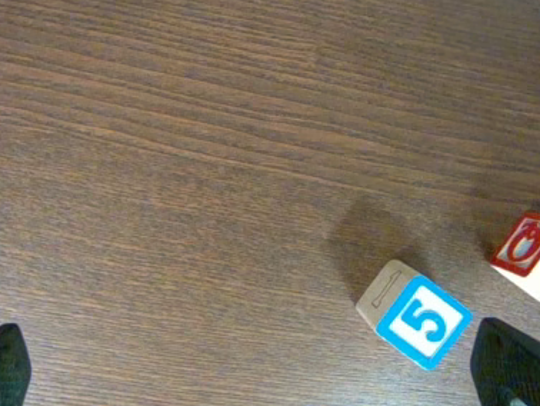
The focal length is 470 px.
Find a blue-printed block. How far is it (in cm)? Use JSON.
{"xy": [422, 325], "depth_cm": 18.6}
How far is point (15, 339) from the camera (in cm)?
9.0
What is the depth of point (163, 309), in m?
0.212
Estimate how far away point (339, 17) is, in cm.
21.0
